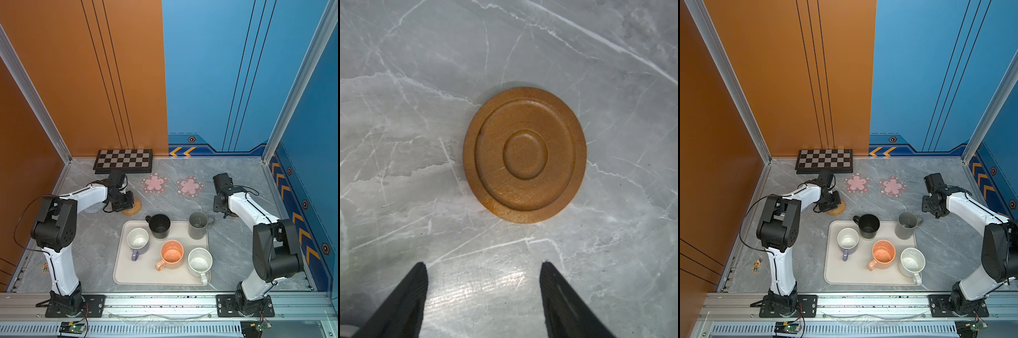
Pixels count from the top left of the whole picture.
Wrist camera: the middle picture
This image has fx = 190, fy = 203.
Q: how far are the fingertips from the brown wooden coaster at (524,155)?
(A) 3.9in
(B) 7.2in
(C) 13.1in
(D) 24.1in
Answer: (A) 3.9in
